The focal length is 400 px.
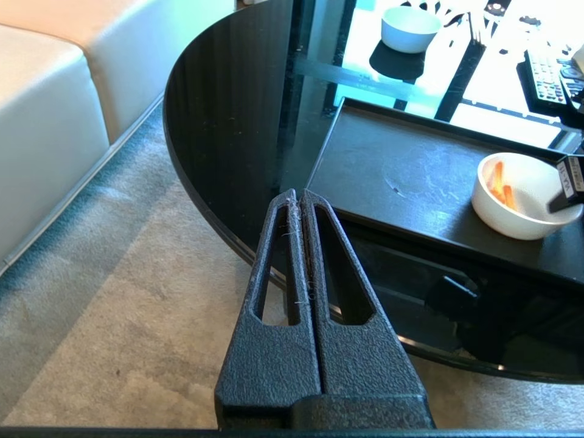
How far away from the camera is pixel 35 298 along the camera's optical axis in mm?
832

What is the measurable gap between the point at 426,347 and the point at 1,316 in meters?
0.854

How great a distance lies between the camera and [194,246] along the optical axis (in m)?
0.968

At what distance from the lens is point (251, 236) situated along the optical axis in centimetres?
45.6

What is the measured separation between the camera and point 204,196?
490 mm

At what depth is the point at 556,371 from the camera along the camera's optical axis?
40.5cm

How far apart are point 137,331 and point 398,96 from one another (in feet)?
2.257

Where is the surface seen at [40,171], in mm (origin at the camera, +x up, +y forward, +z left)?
(94, 746, 495)

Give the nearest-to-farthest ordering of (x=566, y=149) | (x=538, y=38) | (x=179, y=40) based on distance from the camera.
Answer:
(x=566, y=149) → (x=538, y=38) → (x=179, y=40)

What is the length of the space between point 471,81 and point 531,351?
53.3cm

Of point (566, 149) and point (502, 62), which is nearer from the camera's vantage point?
point (566, 149)

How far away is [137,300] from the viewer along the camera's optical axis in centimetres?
85.8

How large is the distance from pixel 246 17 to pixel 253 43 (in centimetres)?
10.6

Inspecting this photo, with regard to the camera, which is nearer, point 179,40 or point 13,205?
point 13,205

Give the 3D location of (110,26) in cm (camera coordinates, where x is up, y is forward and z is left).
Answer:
(41.6, 83.5, 39.3)

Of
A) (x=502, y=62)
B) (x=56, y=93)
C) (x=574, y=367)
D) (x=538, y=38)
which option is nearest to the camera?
(x=574, y=367)

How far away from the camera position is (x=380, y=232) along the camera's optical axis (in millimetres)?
490

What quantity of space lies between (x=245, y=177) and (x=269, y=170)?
36mm

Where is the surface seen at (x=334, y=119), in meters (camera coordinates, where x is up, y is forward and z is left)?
(0.151, 0.613, -0.063)

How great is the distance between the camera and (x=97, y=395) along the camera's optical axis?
28.34 inches

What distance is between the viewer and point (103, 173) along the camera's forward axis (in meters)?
1.098

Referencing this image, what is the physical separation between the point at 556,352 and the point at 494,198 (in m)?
0.174

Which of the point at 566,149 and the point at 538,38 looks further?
the point at 538,38
